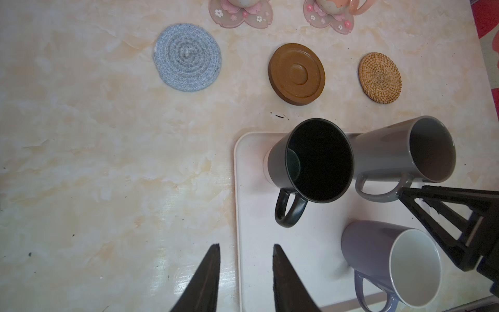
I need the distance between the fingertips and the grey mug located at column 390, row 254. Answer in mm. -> 228 mm
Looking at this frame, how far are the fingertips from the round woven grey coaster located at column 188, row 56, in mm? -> 285 mm
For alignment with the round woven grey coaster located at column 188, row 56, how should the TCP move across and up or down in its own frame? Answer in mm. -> left 89 mm, up 91 mm
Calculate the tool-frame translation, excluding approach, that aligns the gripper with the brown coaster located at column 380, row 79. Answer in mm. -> right 288 mm, up 52 mm
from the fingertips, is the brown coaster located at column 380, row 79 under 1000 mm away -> yes
